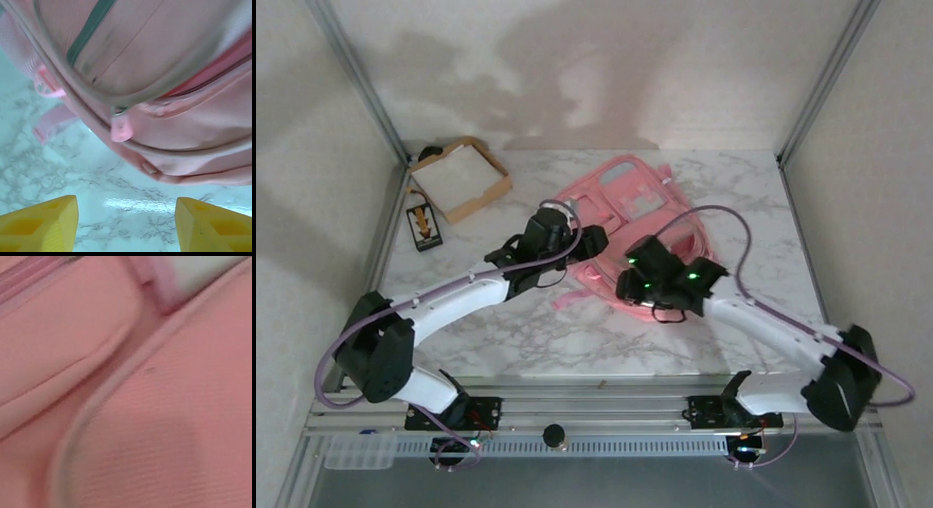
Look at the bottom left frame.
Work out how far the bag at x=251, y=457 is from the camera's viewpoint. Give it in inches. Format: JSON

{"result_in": 7.6}

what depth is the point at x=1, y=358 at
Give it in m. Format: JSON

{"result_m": 0.167}

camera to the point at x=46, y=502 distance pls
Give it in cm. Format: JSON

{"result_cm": 16.1}

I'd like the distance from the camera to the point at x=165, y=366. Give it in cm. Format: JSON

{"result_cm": 19.1}

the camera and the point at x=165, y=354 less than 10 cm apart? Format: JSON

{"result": false}

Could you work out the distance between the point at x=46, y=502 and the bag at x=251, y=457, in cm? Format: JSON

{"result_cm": 8.3}

